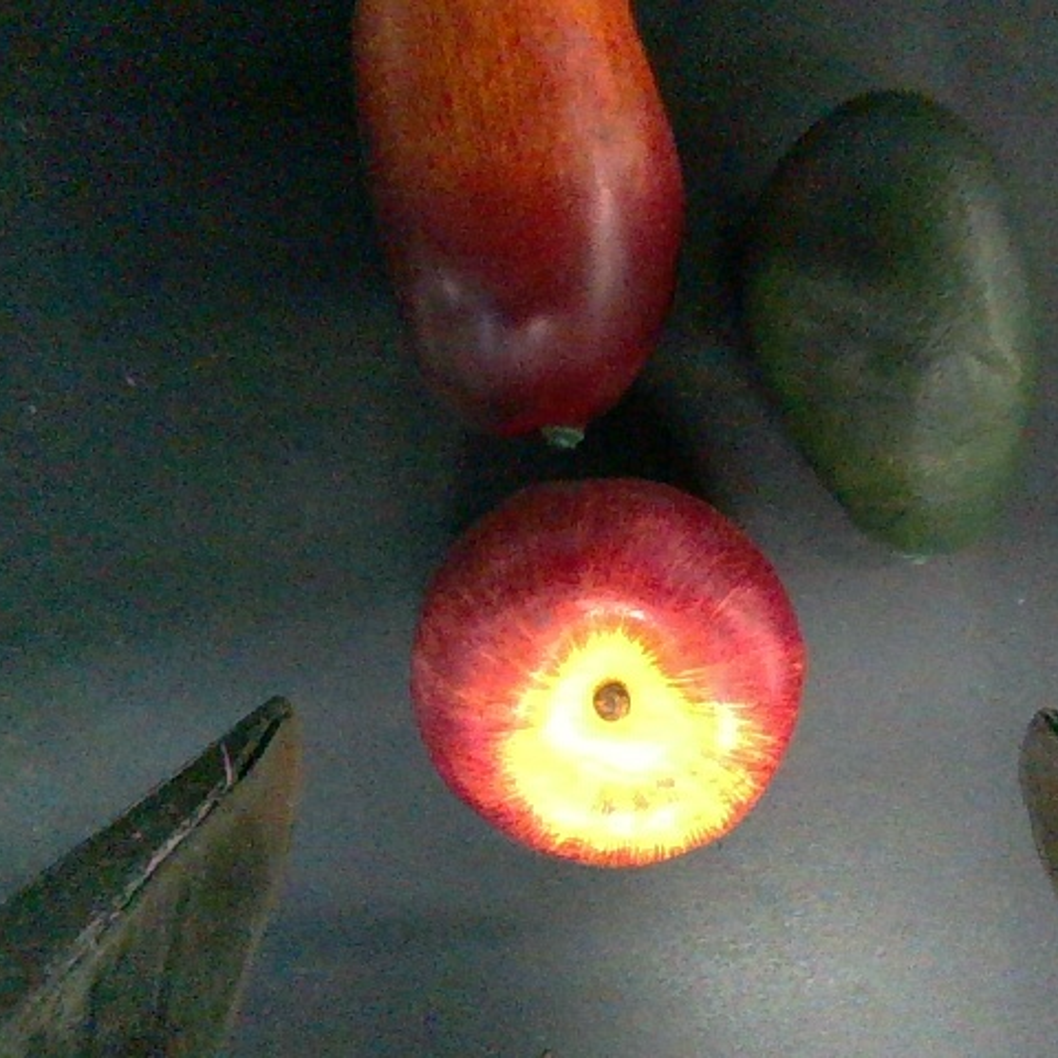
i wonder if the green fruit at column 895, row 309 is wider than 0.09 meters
no
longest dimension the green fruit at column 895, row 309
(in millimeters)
94 millimeters
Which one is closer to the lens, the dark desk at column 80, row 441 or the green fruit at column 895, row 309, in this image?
the green fruit
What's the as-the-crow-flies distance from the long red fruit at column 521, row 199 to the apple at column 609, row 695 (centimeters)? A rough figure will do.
9 centimeters
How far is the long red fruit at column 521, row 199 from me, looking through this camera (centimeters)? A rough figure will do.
16 centimeters
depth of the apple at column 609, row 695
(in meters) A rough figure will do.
0.15 meters
